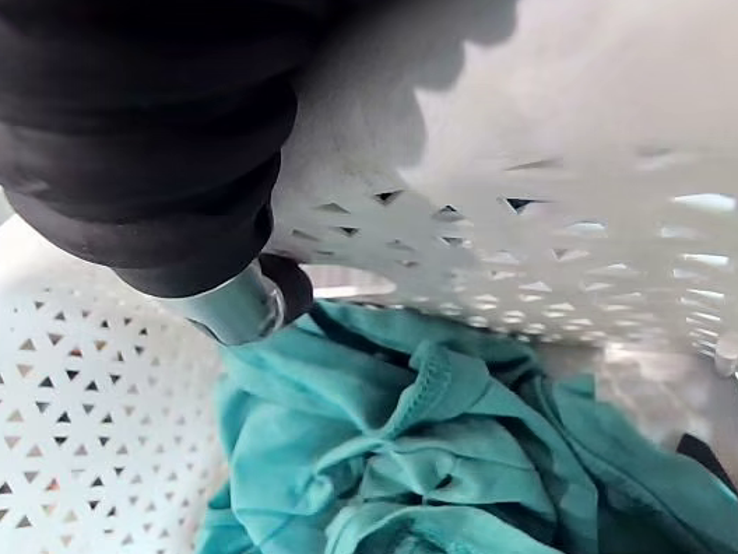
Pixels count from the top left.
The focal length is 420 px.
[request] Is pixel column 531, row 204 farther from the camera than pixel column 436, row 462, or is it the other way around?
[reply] Pixel column 436, row 462 sits farther back.
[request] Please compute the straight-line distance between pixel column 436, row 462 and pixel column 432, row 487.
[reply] Around 0.8 centimetres.
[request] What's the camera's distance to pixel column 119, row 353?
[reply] 19.3 centimetres from the camera.
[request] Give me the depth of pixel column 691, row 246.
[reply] 7.5 centimetres.
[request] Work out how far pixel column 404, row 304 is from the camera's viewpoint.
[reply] Maybe 15.4 centimetres.
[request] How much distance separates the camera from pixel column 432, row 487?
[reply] I'd say 13.0 centimetres.
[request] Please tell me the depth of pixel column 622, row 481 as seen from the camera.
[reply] Pixel column 622, row 481 sits about 14.5 centimetres away.
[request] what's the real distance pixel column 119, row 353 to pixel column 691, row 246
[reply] Best guess: 21.1 centimetres.
